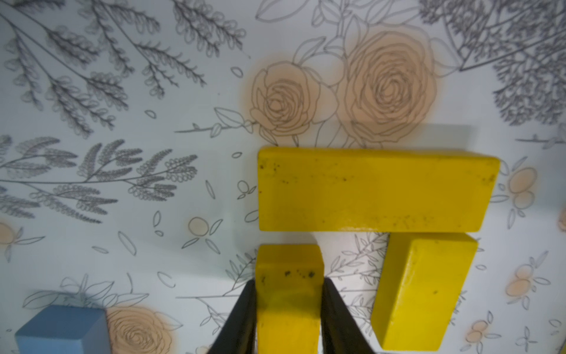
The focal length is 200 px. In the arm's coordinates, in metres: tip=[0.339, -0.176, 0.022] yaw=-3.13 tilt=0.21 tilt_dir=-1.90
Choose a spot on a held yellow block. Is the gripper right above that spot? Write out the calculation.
Held yellow block: pixel (288, 263)
Where the gripper would land: (285, 288)
Gap right in the picture: about 0.001 m
Gap up in the picture: about 0.018 m
Picture right, in the arm's axes = (cos(yaw), sin(yaw)) = (cos(-3.13), sin(-3.13)) = (-1.000, -0.012)
Picture up, in the arm's axes = (-sin(yaw), cos(yaw)) = (0.012, -1.000)
Move = gap right * picture right + gap up * picture up = 0.001 * (-1.000, -0.012) + 0.018 * (0.012, -1.000) = (-0.001, -0.018) m
Goal = tip + move = (0.339, -0.176) + (-0.001, -0.018) = (0.338, -0.194) m
Distance to move = sqrt((-0.001)^2 + (-0.018)^2) = 0.018 m
Lined up (within 0.02 m)? 0.018 < 0.02, so yes
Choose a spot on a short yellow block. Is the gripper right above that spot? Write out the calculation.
Short yellow block: pixel (423, 294)
Where the gripper would land: (285, 288)
Gap right in the picture: about 0.062 m
Gap up in the picture: about 0.001 m
Picture right, in the arm's axes = (cos(yaw), sin(yaw)) = (cos(-3.13), sin(-3.13)) = (-1.000, -0.012)
Picture up, in the arm's axes = (-sin(yaw), cos(yaw)) = (0.012, -1.000)
Move = gap right * picture right + gap up * picture up = 0.062 * (-1.000, -0.012) + 0.001 * (0.012, -1.000) = (-0.062, -0.002) m
Goal = tip + move = (0.339, -0.176) + (-0.062, -0.002) = (0.277, -0.178) m
Distance to move = sqrt((-0.062)^2 + (-0.002)^2) = 0.062 m
Lined up (within 0.02 m)? 0.062 >= 0.02, so no
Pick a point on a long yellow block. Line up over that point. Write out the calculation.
Long yellow block: pixel (373, 190)
Where the gripper would land: (285, 288)
Gap right in the picture: about 0.033 m
Gap up in the picture: about 0.050 m
Picture right, in the arm's axes = (cos(yaw), sin(yaw)) = (cos(-3.13), sin(-3.13)) = (-1.000, -0.012)
Picture up, in the arm's axes = (-sin(yaw), cos(yaw)) = (0.012, -1.000)
Move = gap right * picture right + gap up * picture up = 0.033 * (-1.000, -0.012) + 0.050 * (0.012, -1.000) = (-0.032, -0.050) m
Goal = tip + move = (0.339, -0.176) + (-0.032, -0.050) = (0.307, -0.226) m
Distance to move = sqrt((-0.032)^2 + (-0.050)^2) = 0.059 m
Already lined up (within 0.02 m)? 0.059 >= 0.02, so no
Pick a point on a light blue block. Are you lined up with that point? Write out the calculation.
Light blue block: pixel (61, 329)
Where the gripper would land: (285, 288)
Gap right in the picture: about -0.105 m
Gap up in the picture: about -0.016 m
Picture right, in the arm's axes = (cos(yaw), sin(yaw)) = (cos(-3.13), sin(-3.13)) = (-1.000, -0.012)
Picture up, in the arm's axes = (-sin(yaw), cos(yaw)) = (0.012, -1.000)
Move = gap right * picture right + gap up * picture up = -0.105 * (-1.000, -0.012) + (-0.016) * (0.012, -1.000) = (0.105, 0.017) m
Goal = tip + move = (0.339, -0.176) + (0.105, 0.017) = (0.444, -0.159) m
Distance to move = sqrt(0.105^2 + 0.017^2) = 0.106 m
Lined up (within 0.02 m)? 0.106 >= 0.02, so no
